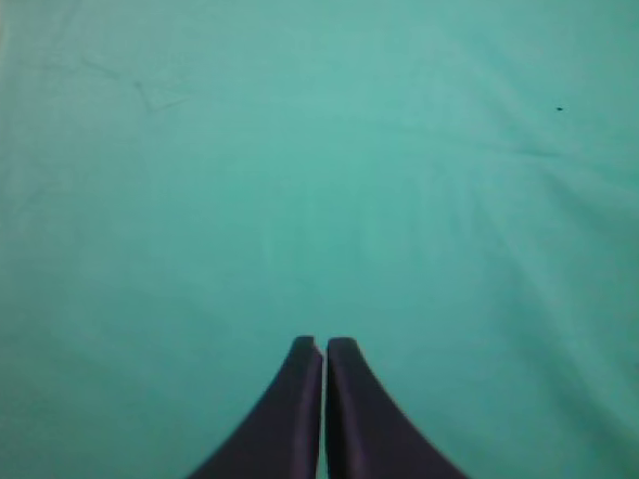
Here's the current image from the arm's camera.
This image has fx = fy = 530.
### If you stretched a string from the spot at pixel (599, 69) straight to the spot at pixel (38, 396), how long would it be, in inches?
About 17.0 inches

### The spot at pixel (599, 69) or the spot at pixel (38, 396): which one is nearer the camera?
The spot at pixel (38, 396)

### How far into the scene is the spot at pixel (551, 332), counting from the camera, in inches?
About 12.5 inches

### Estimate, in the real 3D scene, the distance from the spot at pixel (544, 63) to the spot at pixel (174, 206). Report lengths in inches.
About 11.4 inches

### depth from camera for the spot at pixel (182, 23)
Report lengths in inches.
About 16.7 inches

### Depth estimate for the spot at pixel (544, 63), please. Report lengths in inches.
About 15.5 inches

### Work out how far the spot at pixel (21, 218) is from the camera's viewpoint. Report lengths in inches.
About 14.1 inches

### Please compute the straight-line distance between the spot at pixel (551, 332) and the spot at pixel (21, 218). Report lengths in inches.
About 13.5 inches

